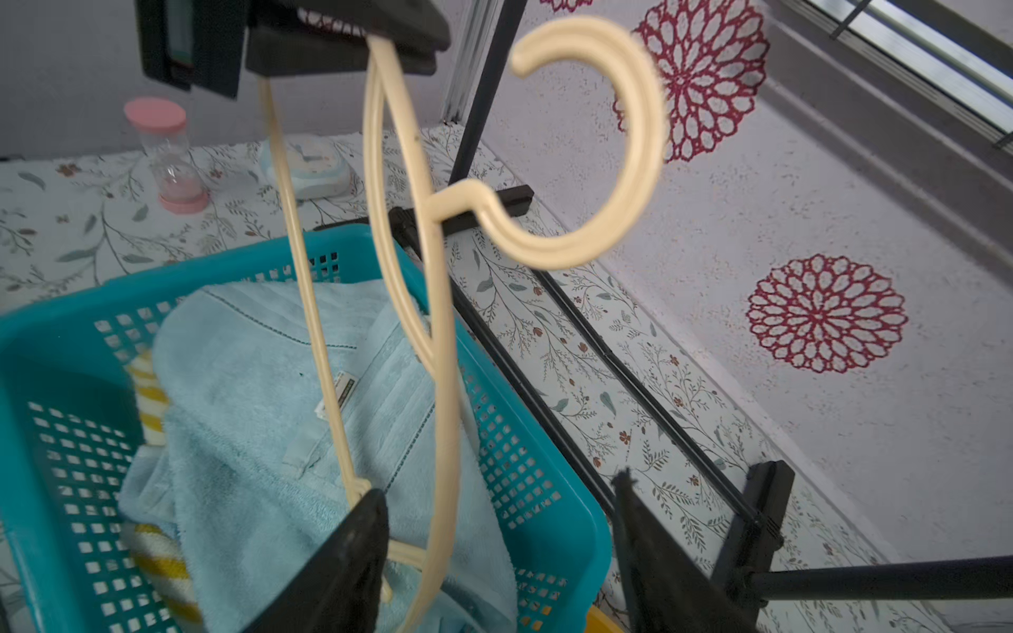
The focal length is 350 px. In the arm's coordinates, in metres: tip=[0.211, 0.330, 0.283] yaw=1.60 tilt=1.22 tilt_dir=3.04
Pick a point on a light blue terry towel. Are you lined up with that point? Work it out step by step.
Light blue terry towel: pixel (258, 495)
Where the gripper would land if lowered straight down: (410, 591)
Offset right in the picture ≈ -0.105 m
Offset up in the picture ≈ 0.044 m
Picture right, in the arm's axes = (cos(yaw), sin(yaw)) = (cos(1.60), sin(1.60)) = (-0.029, 1.000)
Picture up, in the arm's axes = (-sin(yaw), cos(yaw)) = (-1.000, -0.029)
Move = offset right × picture right + offset up × picture up = -0.105 × (-0.029, 1.000) + 0.044 × (-1.000, -0.029) = (-0.041, -0.106) m
New position = tip + move = (0.211, 0.330) + (-0.041, -0.106) = (0.170, 0.224) m
Length of the move = √((-0.041)² + (-0.106)²) = 0.114 m
Lined up (within 0.02 m)? 0.114 ≥ 0.02, so no
